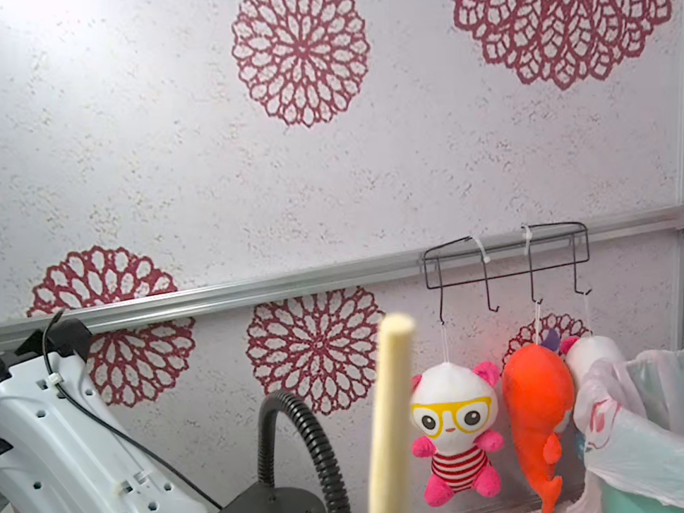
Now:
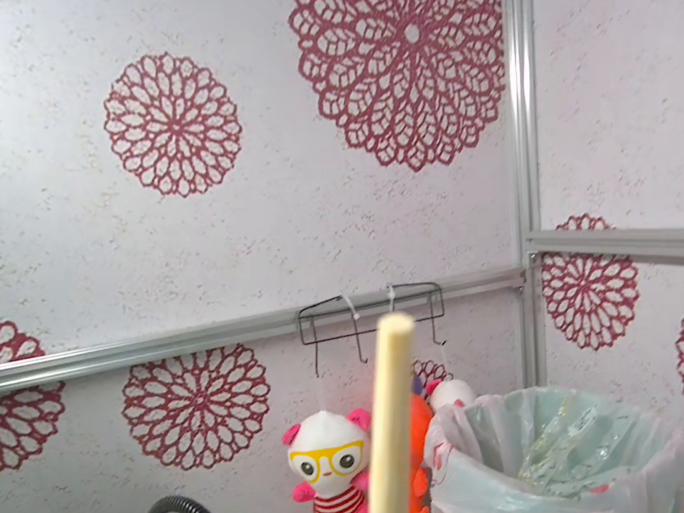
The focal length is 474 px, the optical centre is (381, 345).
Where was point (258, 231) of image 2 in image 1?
[383, 163]
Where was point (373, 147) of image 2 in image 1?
[515, 61]
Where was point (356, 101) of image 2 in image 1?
[498, 6]
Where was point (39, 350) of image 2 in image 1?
[172, 286]
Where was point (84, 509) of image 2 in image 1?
[211, 444]
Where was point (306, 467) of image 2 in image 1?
[427, 421]
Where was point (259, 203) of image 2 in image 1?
[385, 132]
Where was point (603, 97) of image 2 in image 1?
out of view
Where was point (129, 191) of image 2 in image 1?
[255, 121]
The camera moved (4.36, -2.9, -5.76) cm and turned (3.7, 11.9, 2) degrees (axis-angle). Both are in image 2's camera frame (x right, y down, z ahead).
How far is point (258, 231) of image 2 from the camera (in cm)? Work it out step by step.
Match in image 1: (383, 163)
Lens distortion: small, but non-square pixels can throw off triangulation
Depth ≈ 70.5 cm
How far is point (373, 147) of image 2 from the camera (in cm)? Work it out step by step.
Match in image 1: (515, 61)
Lens distortion: small, but non-square pixels can throw off triangulation
Depth ≈ 74.8 cm
